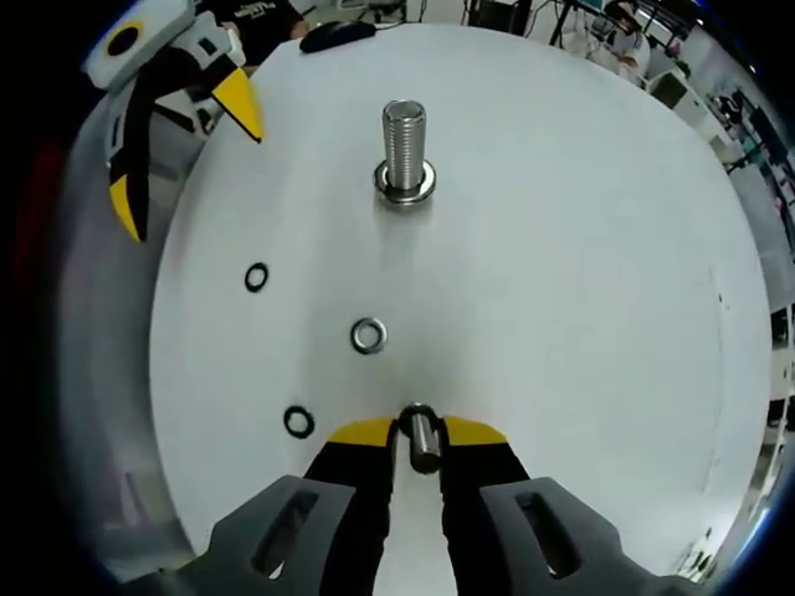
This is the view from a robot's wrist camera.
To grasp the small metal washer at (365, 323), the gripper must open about 1.9 cm.
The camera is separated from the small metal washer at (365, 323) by 13.8 cm.
